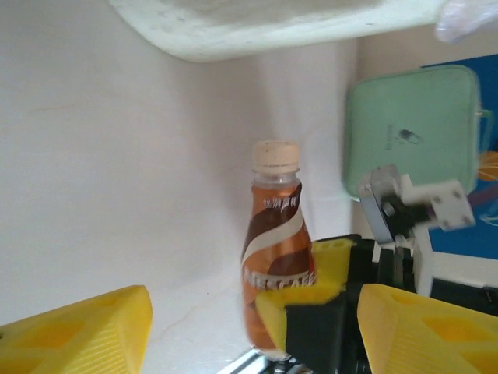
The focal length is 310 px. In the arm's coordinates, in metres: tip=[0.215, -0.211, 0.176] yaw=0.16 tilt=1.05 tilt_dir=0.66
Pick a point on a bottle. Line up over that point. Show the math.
Bottle: at (277, 256)
Where the gripper would land: (30, 244)
Error right in the picture ~ 0.108 m
Error up in the picture ~ -0.016 m
Picture right, in the arm's axes = (cos(yaw), sin(yaw)) = (cos(0.16), sin(0.16)) = (0.987, 0.159)
Picture up, in the arm's axes = (-sin(yaw), cos(yaw)) = (-0.159, 0.987)
Move = error right * picture right + error up * picture up = 0.108 * (0.987, 0.159) + (-0.016) * (-0.159, 0.987) = (0.109, 0.001) m
New position = tip + move = (0.215, -0.211) + (0.109, 0.001) = (0.324, -0.210) m
Distance to move = sqrt(0.109**2 + 0.001**2) = 0.109 m
Lined up before moving (within 0.02 m)? 0.109 >= 0.02, so no
